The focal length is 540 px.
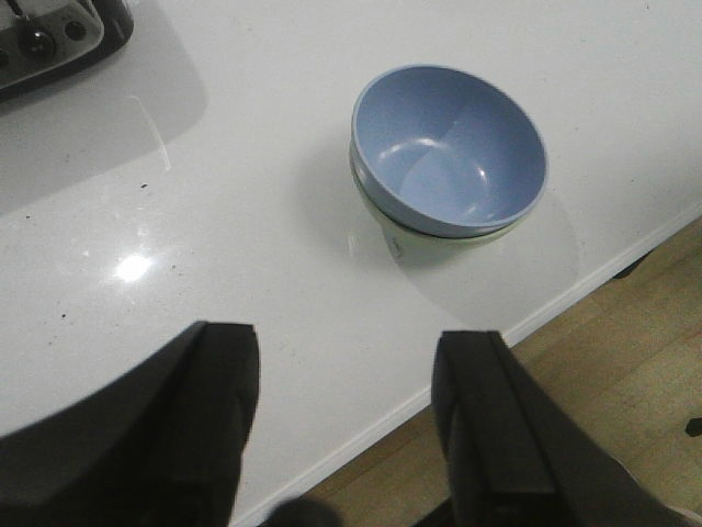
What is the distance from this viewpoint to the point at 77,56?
43.7cm

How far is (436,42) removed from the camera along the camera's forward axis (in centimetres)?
49.1

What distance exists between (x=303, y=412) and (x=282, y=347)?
0.044m

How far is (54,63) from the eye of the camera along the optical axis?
16.94 inches

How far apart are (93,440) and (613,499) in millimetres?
68

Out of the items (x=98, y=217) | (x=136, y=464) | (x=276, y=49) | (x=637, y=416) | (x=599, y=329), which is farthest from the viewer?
(x=599, y=329)

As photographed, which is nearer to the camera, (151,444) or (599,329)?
(151,444)

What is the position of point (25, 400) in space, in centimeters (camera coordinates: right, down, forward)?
(-20.6, 10.2, 34.3)

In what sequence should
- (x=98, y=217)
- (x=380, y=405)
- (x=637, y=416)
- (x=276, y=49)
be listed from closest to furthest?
(x=380, y=405)
(x=98, y=217)
(x=276, y=49)
(x=637, y=416)

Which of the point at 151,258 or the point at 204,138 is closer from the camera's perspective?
the point at 151,258

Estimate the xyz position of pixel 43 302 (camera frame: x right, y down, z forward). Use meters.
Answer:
(-0.212, 0.044, 0.373)

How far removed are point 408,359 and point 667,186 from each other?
0.249 metres

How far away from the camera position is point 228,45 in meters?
0.487

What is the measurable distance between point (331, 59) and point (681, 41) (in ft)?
1.045

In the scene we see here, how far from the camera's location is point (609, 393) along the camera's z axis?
112.1 centimetres

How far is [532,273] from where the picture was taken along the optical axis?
1.271 ft

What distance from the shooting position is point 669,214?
0.411 m

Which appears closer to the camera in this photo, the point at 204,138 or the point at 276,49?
the point at 204,138

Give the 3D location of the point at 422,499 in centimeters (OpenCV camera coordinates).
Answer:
(13.4, 49.2, 102.7)

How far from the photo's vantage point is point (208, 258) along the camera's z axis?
388mm

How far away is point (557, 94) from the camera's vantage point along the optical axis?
0.463m

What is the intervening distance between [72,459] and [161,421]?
17 millimetres
